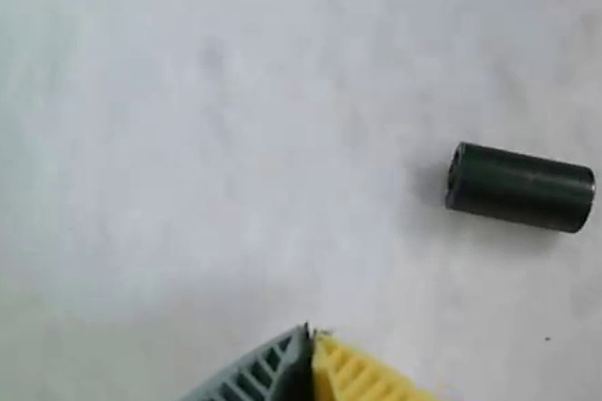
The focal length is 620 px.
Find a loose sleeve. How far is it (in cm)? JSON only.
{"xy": [518, 186], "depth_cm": 15.1}
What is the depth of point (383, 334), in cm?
15.2
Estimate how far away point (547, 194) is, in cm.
15.1
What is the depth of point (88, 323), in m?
0.15
